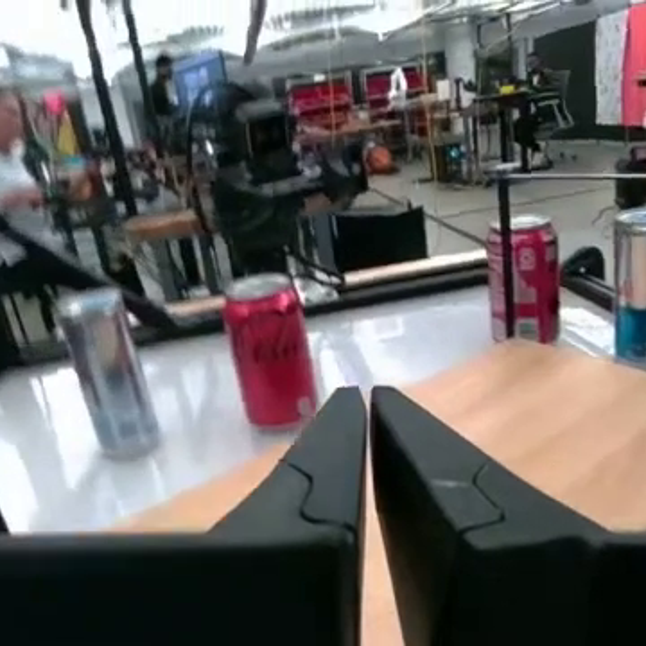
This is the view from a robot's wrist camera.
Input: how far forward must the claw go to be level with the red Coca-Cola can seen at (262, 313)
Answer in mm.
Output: 340 millimeters.
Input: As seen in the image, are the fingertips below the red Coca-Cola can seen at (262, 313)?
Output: Yes.
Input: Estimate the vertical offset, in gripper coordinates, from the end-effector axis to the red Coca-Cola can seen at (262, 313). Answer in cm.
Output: Down by 9.8 centimeters.
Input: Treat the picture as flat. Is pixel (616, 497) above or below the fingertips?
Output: Below.
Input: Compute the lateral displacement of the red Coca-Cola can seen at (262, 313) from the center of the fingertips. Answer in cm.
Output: Left by 4.8 centimeters.
